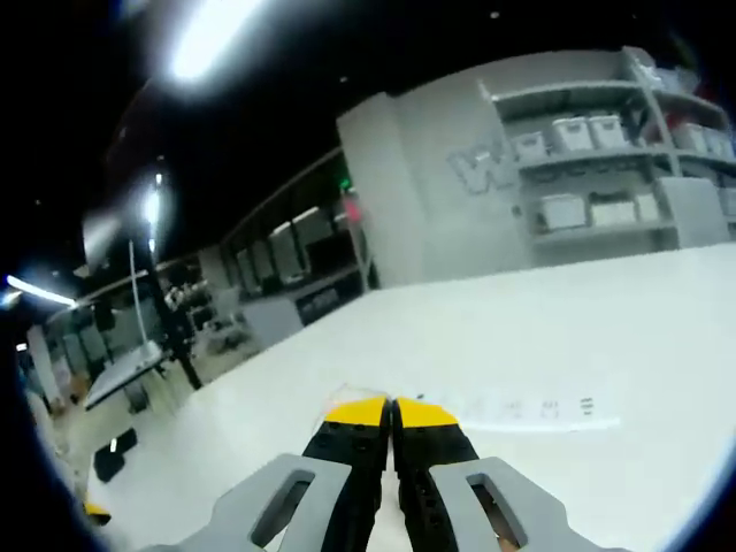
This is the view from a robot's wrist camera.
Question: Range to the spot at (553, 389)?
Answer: The spot at (553, 389) lies at roughly 8.4 inches from the camera.

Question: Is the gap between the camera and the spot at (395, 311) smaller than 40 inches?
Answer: Yes

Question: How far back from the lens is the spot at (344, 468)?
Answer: The spot at (344, 468) has a depth from the camera of 2.1 inches.

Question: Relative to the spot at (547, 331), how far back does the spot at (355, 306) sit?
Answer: From the viewpoint, the spot at (355, 306) is farther than the spot at (547, 331) by approximately 22.0 inches.

